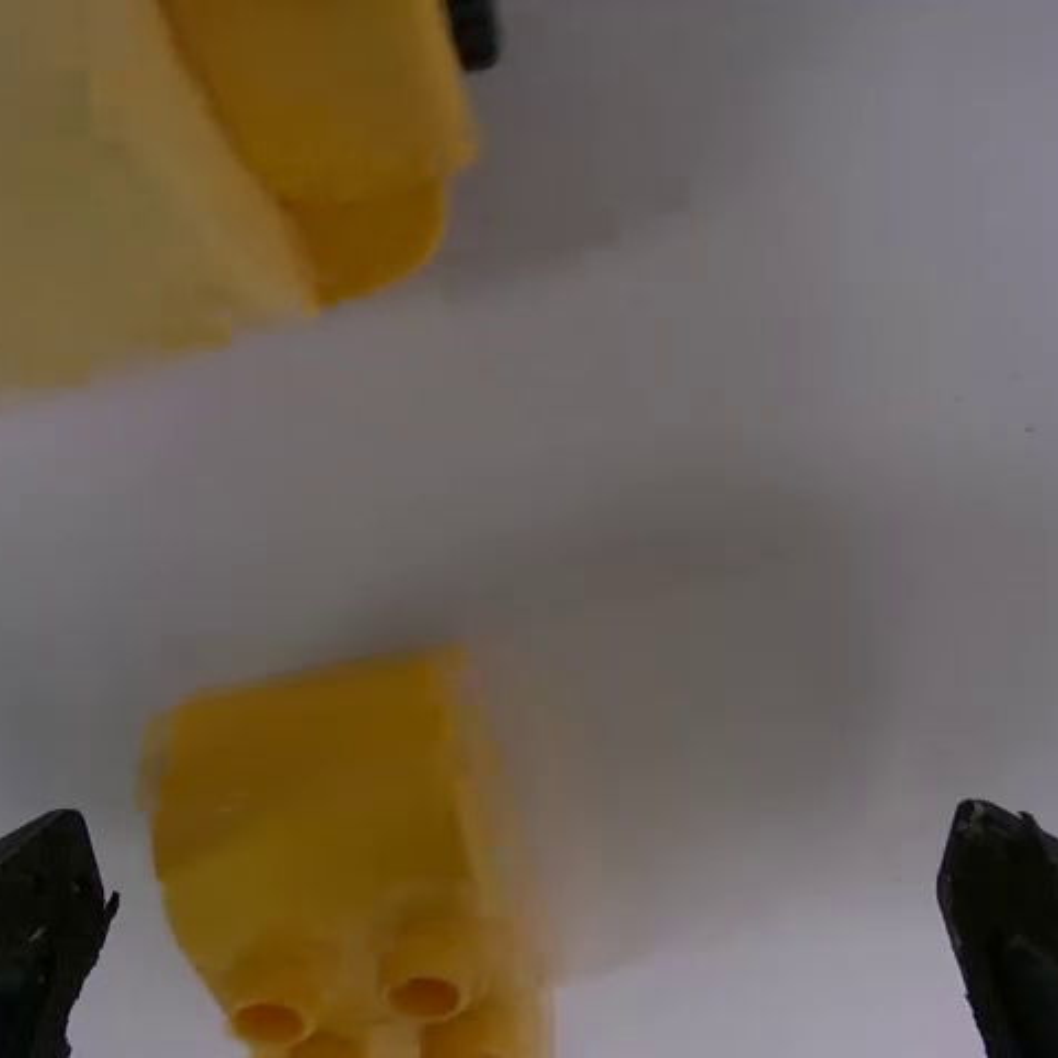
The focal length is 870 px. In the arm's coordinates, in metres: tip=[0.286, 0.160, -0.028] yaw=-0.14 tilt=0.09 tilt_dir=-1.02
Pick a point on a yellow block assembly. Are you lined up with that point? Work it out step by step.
Yellow block assembly: pixel (349, 913)
Where the gripper would land: (520, 826)
Gap right in the picture: about -0.018 m
Gap up in the picture: about 0.006 m, after correcting for the viewing angle (in raw pixels, the point is below the landing spot)
Picture right, in the arm's axes = (cos(yaw), sin(yaw)) = (cos(-0.14), sin(-0.14)) = (0.990, -0.140)
Picture up, in the arm's axes = (-sin(yaw), cos(yaw)) = (0.140, 0.990)
Move = gap right * picture right + gap up * picture up = -0.018 * (0.990, -0.140) + 0.006 * (0.140, 0.990) = (-0.017, 0.008) m
Target = tip + move = (0.286, 0.160) + (-0.017, 0.008) = (0.269, 0.168) m
Distance to move = sqrt((-0.017)^2 + 0.008^2) = 0.019 m
Lined up (within 0.02 m)? 0.019 < 0.02, so yes
